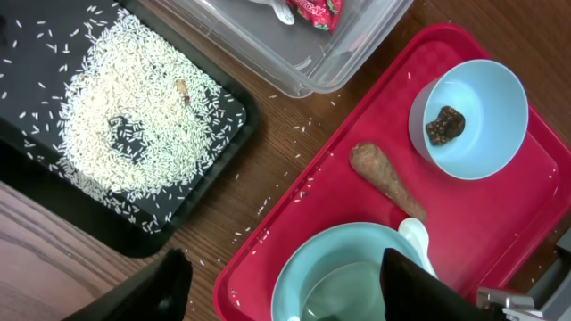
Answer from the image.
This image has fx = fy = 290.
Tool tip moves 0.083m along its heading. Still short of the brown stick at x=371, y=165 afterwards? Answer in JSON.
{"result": true}
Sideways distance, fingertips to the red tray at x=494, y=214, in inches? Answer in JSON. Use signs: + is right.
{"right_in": 10.4}
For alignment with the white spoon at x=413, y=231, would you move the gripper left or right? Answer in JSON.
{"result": "right"}
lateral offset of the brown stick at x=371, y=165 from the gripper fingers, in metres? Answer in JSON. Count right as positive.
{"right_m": 0.087}
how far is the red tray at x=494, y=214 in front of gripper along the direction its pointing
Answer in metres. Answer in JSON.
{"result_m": 0.226}
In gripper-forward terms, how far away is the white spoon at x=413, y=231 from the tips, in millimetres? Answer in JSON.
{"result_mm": 193}
